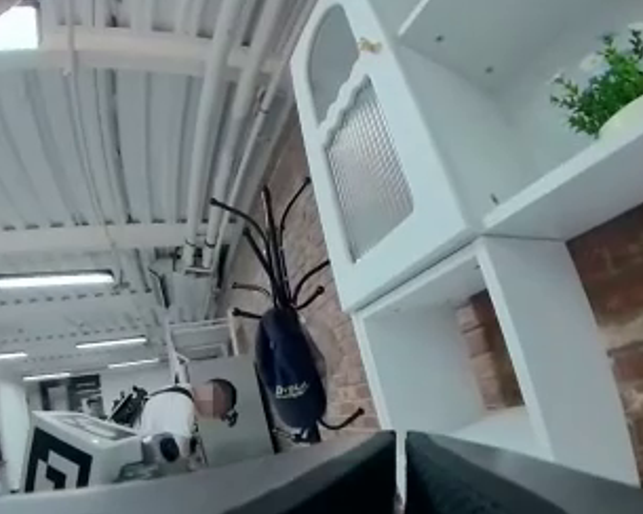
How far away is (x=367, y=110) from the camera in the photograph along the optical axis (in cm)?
46.8

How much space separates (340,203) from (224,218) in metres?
2.157

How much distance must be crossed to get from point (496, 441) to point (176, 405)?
5.120 ft

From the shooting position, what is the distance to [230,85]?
5.776 feet

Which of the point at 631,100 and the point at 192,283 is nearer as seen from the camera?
the point at 631,100

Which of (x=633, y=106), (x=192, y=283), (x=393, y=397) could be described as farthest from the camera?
(x=192, y=283)

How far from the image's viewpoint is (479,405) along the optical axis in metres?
0.531

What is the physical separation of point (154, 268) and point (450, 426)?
3.924 metres

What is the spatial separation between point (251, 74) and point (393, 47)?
4.144 feet

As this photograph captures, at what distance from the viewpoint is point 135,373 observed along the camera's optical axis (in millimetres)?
4996

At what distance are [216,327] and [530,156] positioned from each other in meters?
3.287

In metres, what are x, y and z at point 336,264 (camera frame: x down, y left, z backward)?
(0.013, -0.025, -0.558)

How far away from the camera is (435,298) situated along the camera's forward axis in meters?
0.490

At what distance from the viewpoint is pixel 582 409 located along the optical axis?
258 millimetres

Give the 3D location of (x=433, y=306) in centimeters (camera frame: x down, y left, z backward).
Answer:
(9.7, -21.6, -58.8)

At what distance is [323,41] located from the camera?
2.045ft

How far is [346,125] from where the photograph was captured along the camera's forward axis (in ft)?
1.743

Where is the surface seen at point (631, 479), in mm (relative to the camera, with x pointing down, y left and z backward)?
(316, -413, -247)

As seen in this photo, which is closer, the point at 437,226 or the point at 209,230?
the point at 437,226

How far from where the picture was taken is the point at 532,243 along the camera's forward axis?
0.342m

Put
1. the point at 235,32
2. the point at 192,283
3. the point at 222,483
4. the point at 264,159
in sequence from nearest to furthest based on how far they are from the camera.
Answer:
the point at 222,483
the point at 235,32
the point at 264,159
the point at 192,283

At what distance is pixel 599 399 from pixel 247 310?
274.9 cm

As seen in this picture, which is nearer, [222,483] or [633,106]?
[222,483]
